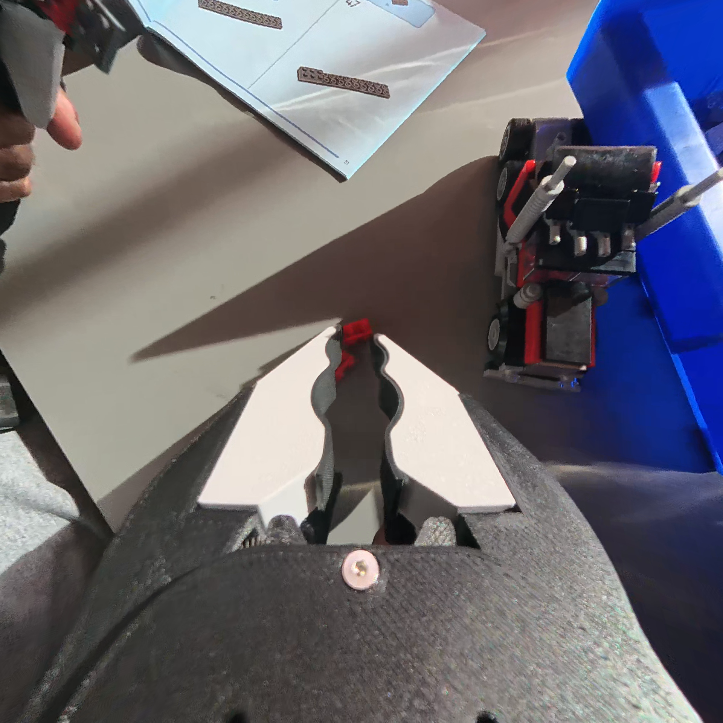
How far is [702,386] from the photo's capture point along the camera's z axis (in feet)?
0.37

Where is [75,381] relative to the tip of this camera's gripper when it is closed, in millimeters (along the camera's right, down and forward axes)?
(-165, 26, 23)

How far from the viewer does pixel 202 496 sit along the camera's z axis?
0.07 metres

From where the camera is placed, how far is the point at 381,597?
47 millimetres

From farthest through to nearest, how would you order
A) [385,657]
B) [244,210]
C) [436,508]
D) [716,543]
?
[244,210]
[716,543]
[436,508]
[385,657]

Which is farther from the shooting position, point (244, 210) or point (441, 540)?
point (244, 210)

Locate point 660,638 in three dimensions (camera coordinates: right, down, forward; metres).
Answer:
(0.124, 0.115, 0.126)

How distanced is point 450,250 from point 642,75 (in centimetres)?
9.1

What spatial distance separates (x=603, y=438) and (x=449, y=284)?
0.10 m

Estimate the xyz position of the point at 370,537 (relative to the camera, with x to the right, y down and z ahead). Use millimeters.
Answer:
(4, 84, 145)

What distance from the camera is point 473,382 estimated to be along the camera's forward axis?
0.500 ft

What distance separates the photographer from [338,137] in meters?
0.18

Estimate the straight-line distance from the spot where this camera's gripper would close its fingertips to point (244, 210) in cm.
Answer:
10.8

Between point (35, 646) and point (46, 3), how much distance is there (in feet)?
0.83

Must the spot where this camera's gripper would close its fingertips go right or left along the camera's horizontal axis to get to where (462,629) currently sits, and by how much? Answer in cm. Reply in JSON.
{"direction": "right", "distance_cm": 1.6}

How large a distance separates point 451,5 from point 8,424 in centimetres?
37.0

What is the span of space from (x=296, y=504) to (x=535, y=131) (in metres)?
0.20

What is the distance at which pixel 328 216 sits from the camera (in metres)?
0.18

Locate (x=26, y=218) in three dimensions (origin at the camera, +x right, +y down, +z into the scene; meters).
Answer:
(-0.221, -0.094, 0.200)

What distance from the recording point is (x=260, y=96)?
0.20 m

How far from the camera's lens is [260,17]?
205 millimetres

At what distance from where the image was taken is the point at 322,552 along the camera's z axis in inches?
2.07

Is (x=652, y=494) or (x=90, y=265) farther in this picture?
(x=90, y=265)

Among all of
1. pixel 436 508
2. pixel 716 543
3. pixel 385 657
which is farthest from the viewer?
pixel 716 543

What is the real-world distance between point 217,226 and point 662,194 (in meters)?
0.21

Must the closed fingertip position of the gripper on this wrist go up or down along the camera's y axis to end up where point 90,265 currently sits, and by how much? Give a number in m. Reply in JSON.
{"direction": "up", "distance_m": 0.045}
